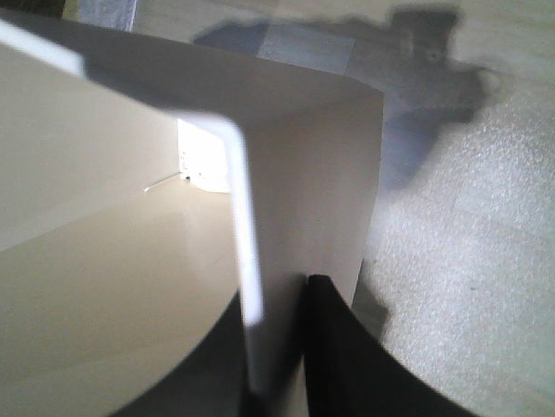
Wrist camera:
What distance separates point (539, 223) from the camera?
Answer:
Its depth is about 707 mm.
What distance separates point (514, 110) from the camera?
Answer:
Its depth is about 649 mm.
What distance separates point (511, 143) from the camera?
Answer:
Its depth is about 653 mm.
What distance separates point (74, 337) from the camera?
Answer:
Its depth is about 303 mm.
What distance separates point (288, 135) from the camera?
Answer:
Its depth is about 100 mm.
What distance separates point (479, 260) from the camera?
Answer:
Its depth is about 647 mm.
